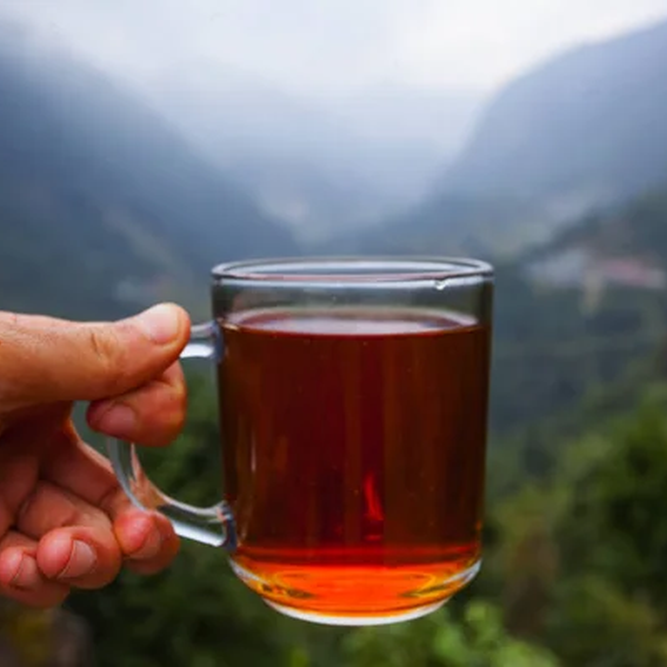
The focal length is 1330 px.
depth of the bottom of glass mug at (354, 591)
Close to 0.358 m.
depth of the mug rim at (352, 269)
Close to 0.407 m.
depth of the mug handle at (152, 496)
Close to 0.392 m.
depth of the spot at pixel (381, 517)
Close to 0.352 m.
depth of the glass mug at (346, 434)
Close to 0.350 m.
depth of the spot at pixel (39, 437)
Close to 0.441 m.
